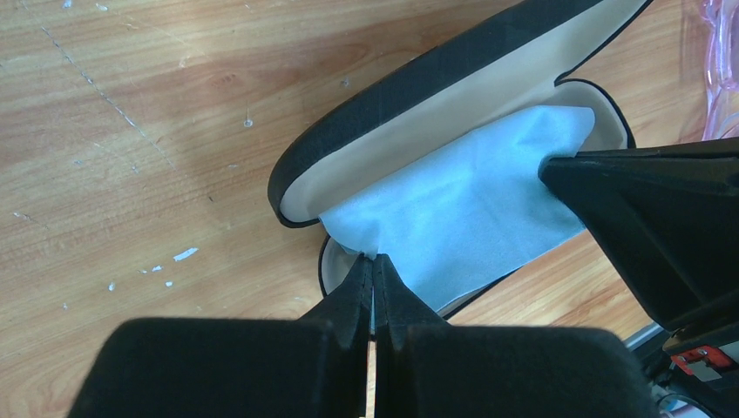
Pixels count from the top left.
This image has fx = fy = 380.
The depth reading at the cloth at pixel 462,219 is 6.5in.
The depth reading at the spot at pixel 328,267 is 6.2in.
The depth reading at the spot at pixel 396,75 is 4.1in.
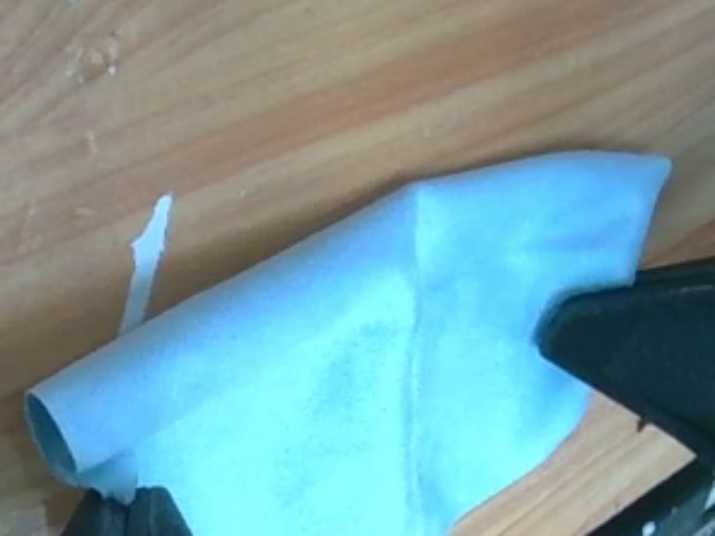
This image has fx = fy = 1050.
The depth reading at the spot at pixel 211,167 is 5.7in.
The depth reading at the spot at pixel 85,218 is 5.3in.
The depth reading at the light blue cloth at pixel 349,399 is 6.6in.
